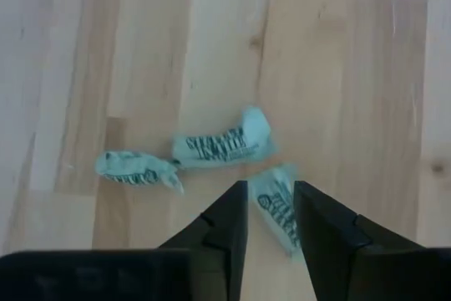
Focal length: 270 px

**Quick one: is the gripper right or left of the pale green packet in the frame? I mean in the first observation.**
right

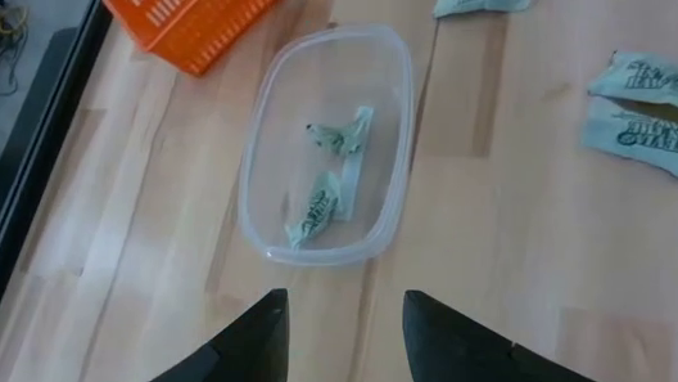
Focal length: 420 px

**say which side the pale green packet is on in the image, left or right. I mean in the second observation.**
right

